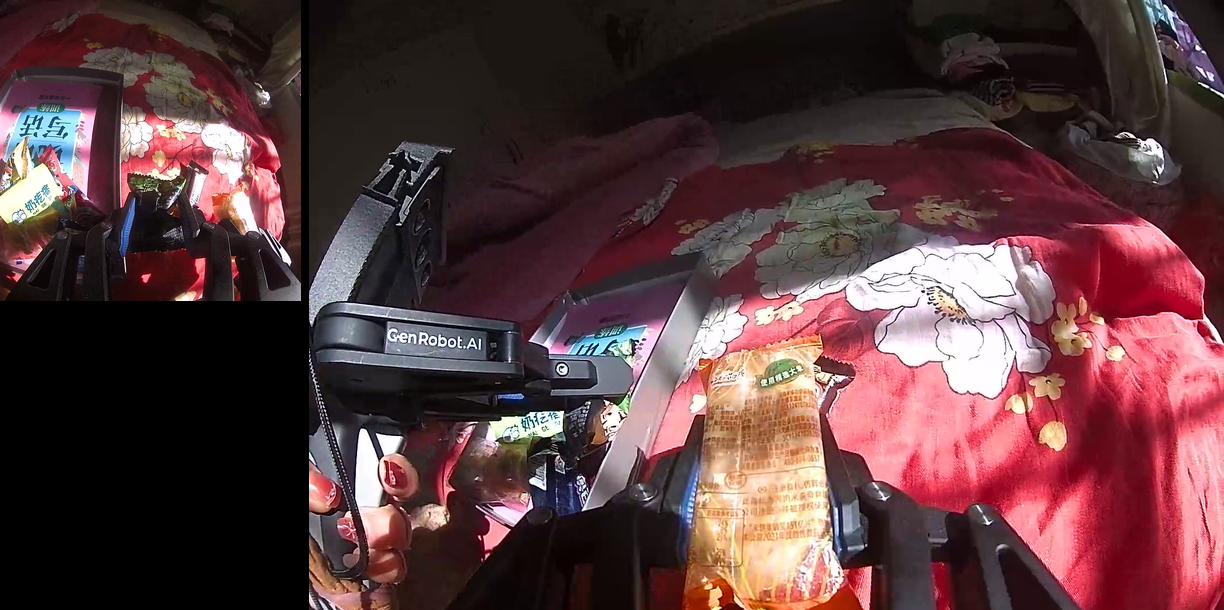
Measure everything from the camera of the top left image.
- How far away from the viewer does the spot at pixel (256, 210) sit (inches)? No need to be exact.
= 9
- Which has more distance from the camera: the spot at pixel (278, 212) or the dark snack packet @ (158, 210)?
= spot at pixel (278, 212)
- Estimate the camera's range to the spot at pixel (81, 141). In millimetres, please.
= 193
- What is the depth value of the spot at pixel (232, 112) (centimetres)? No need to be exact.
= 36
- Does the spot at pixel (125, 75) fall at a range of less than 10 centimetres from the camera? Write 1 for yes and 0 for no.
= 0
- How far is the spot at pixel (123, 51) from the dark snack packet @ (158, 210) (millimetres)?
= 375
